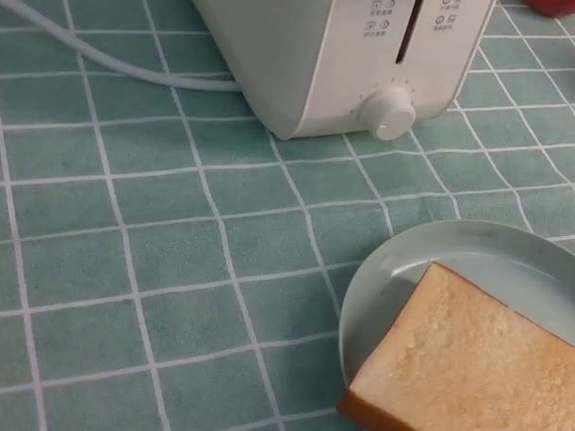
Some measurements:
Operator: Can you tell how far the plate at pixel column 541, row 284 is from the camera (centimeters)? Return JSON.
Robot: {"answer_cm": 47.8}
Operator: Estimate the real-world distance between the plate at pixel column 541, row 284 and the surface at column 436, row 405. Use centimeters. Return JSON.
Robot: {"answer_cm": 14.9}
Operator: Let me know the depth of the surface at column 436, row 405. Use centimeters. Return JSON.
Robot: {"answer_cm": 36.2}
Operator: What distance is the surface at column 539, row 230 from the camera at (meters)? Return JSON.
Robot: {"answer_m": 0.518}
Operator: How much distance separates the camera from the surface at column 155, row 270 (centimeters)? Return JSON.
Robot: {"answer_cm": 42.2}
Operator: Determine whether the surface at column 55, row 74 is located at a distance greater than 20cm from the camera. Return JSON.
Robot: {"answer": true}
